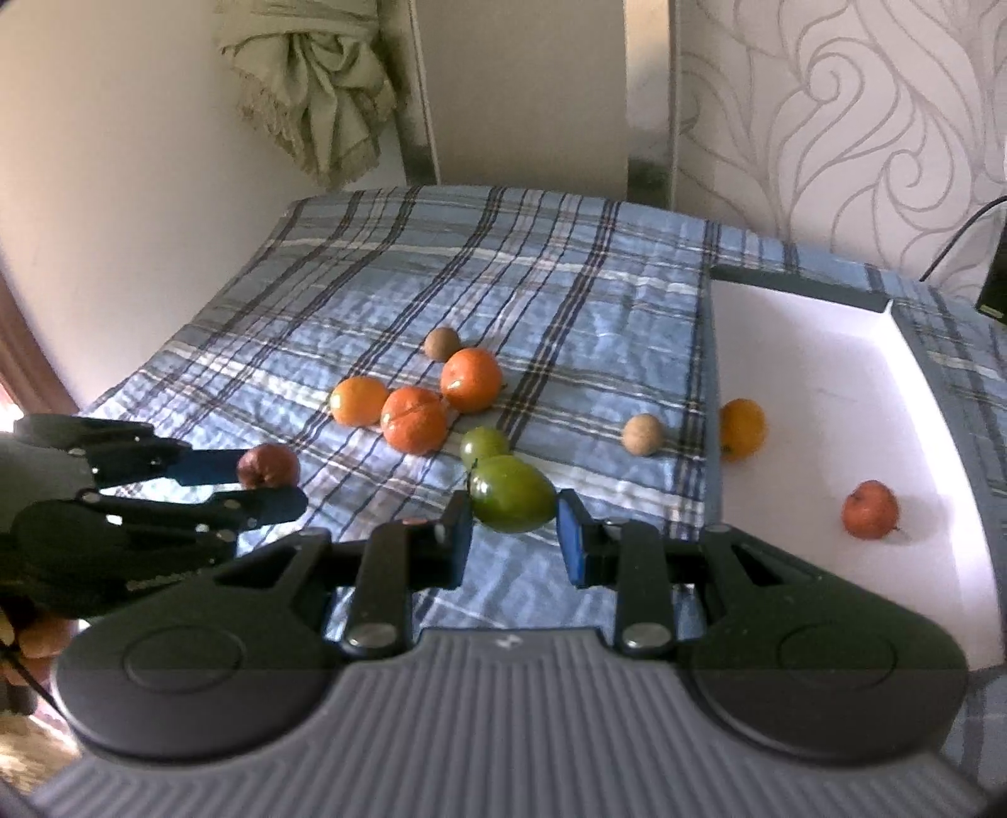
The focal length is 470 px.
The true width of the orange fruit @ (470,376) is 3.7cm.
The orange fruit @ (470,376) and the red fruit @ (872,506) are 23.4cm apart.
Between the orange fruit @ (470,376) and the green fruit @ (511,495), the lens is nearest to the green fruit.
